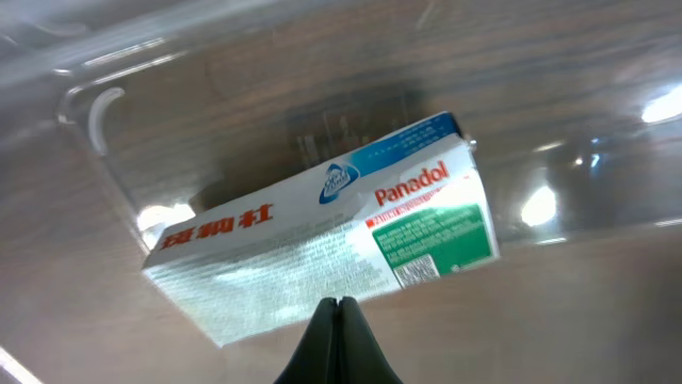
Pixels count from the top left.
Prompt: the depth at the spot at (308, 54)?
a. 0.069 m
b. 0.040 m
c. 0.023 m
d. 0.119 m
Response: d. 0.119 m

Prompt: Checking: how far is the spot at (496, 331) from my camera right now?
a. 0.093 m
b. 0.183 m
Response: b. 0.183 m

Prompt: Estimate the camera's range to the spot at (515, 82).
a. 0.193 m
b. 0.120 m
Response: b. 0.120 m

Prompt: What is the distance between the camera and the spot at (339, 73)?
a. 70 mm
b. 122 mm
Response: b. 122 mm

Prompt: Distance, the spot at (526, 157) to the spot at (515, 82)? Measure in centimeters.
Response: 3.0 cm

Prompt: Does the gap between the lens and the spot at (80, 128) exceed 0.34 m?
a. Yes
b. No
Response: b. No

